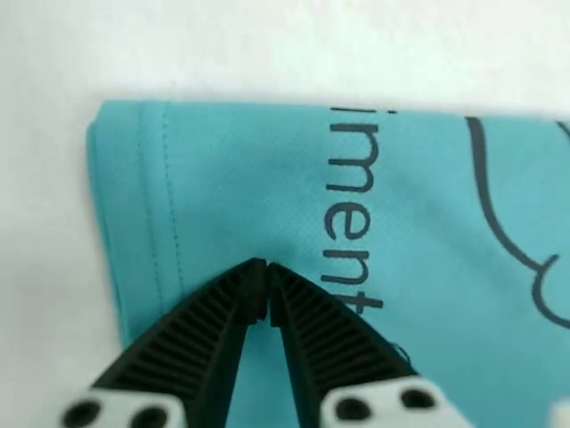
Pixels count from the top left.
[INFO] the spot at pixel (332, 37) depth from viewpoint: 11.8 centimetres
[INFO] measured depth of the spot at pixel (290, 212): 12.0 centimetres
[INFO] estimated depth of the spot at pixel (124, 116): 11.5 centimetres
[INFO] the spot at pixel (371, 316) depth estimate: 12.6 centimetres
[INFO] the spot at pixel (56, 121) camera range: 12.2 centimetres
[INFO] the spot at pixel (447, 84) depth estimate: 12.1 centimetres
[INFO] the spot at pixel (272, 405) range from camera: 13.3 centimetres
